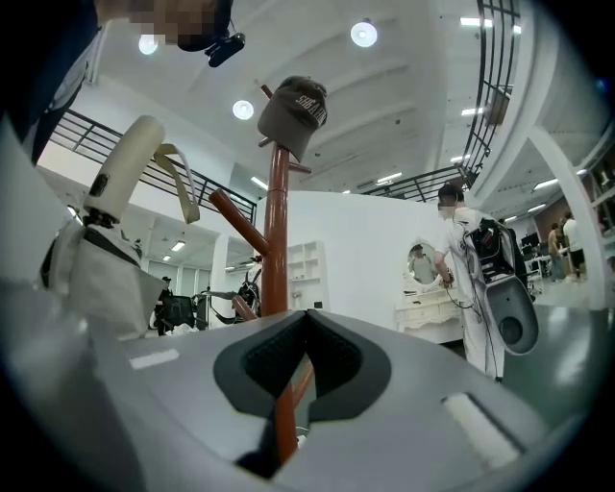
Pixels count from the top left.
Input: Is the grey baseball cap at pixel [293, 112] less than 0.5 metres from the camera? (yes/no)
Output: Yes
Input: between the white dressing table at pixel [433, 303] and the surface at [370, 172] which is further from camera
Output: Checking the white dressing table at pixel [433, 303] against the surface at [370, 172], the farther from the camera turns out to be the surface at [370, 172].
Input: Find which of the surface at [365, 168] and the surface at [191, 158] lies farther from the camera.
Output: Comparing how far the surface at [365, 168] and the surface at [191, 158] are from the camera, the farther is the surface at [365, 168].
Input: The surface at [359, 246] is how far from the camera?
Output: Along the camera's viewing axis, the surface at [359, 246] is 2.25 metres out.
